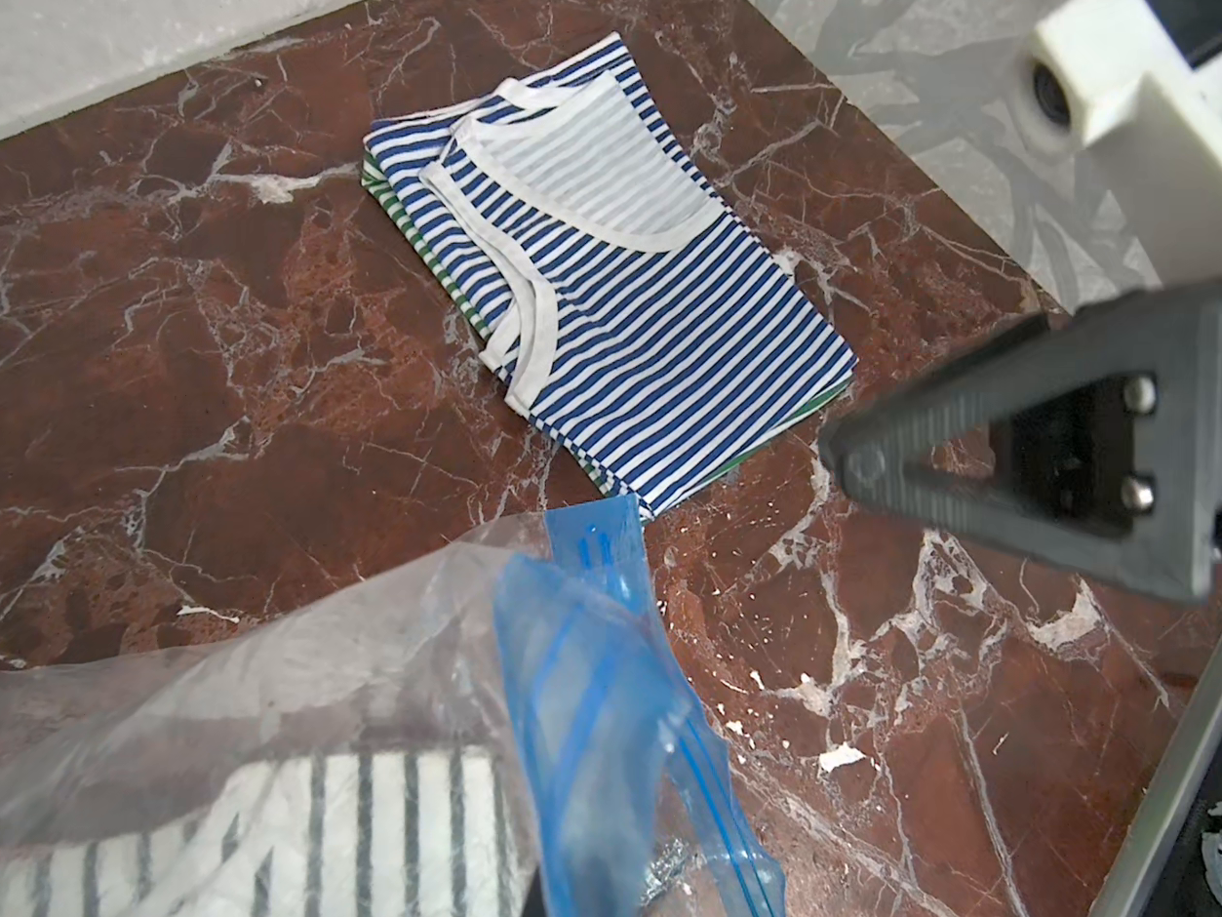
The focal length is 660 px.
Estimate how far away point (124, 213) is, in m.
0.37
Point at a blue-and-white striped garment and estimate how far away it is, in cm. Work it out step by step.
Pixel: (664, 351)
Endpoints: (476, 103), (739, 456)
Span in pixels = sqrt((739 - 476)**2 + (456 - 103)**2) = 440 px
Real span ~ 26.9 cm
Distance from the camera = focal length * real span / span in pixels = 660 * 26.9 / 440 = 40.4 cm
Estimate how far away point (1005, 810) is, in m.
0.37
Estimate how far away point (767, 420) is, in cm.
39.5
